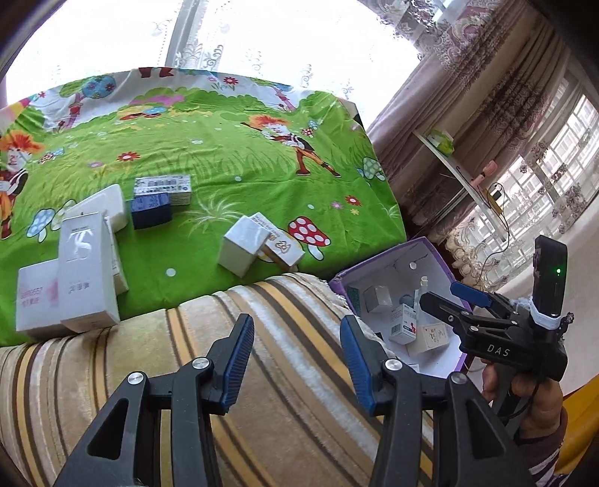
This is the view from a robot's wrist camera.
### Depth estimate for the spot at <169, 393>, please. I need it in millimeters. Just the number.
62

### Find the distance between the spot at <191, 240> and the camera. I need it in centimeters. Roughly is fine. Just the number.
24

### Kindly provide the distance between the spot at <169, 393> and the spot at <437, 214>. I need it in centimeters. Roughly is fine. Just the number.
149

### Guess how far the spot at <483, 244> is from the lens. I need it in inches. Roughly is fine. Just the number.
51

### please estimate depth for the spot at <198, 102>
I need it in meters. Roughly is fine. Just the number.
0.43

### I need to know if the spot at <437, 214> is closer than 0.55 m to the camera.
Nope.

